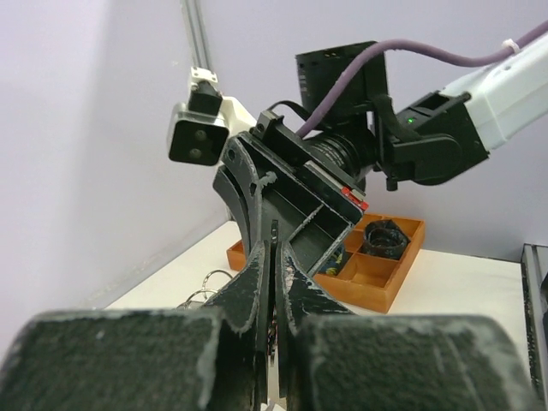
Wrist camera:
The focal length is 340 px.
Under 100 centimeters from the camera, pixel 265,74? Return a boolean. True
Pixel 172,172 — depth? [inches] The depth is 32.6 inches.
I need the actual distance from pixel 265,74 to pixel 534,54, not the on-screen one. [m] roughly 0.631 meters
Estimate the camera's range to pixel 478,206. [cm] About 68.4 centimeters.
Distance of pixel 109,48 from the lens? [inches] Roughly 26.0 inches from the viewpoint.
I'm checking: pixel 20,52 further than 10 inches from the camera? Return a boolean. True
